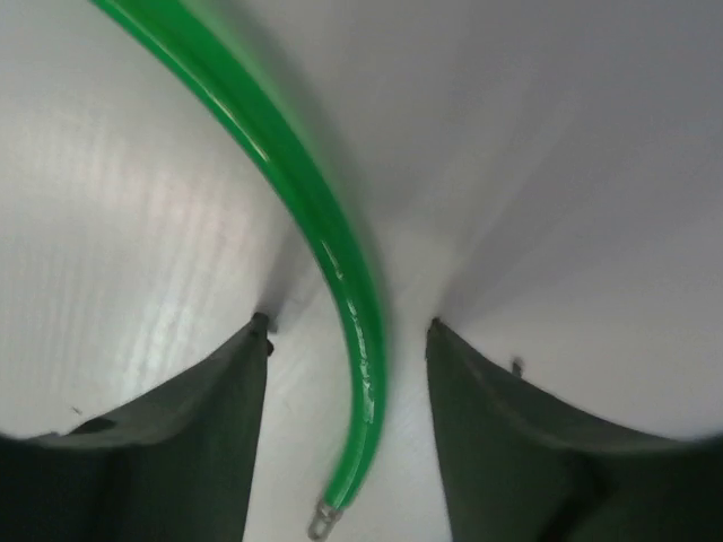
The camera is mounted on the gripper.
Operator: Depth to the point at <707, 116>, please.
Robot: 11.0 cm
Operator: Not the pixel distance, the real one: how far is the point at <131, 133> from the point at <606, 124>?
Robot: 11.1 cm
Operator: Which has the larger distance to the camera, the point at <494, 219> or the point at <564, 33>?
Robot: the point at <494, 219>
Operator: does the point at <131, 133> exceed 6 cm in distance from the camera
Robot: yes
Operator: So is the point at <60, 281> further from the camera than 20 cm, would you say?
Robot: no
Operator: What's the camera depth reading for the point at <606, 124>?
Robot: 11.2 cm
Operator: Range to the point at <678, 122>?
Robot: 11.1 cm
